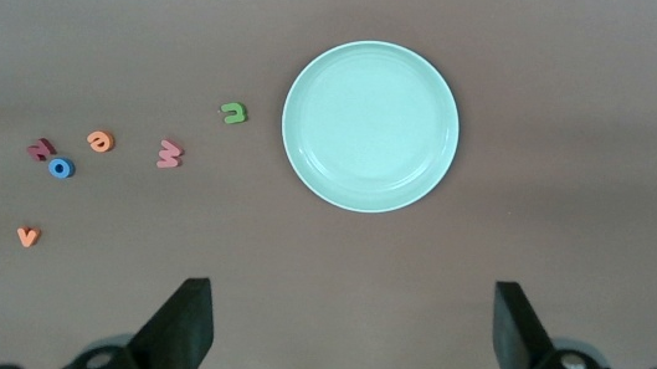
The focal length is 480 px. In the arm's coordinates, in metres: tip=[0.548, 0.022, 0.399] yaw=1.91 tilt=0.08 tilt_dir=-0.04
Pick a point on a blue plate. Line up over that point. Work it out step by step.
Blue plate: pixel (370, 114)
Spot straight below the gripper: (387, 103)
Error right in the image: about -0.020 m
Error up in the image: about -0.013 m
Image right, in the arm's axes = (cos(yaw), sin(yaw)) = (cos(1.91), sin(1.91)) = (-0.333, 0.943)
Image up, in the arm's axes = (-sin(yaw), cos(yaw)) = (-0.943, -0.333)
Move = error right * image right + error up * image up = -0.020 * (-0.333, 0.943) + (-0.013) * (-0.943, -0.333) = (0.019, -0.015) m
Goal = tip + move = (0.548, 0.022) + (0.019, -0.015) = (0.567, 0.007) m
Length of the move = sqrt(0.019^2 + (-0.015)^2) = 0.024 m
Lined up before the move (within 0.02 m)? 0.024 >= 0.02, so no
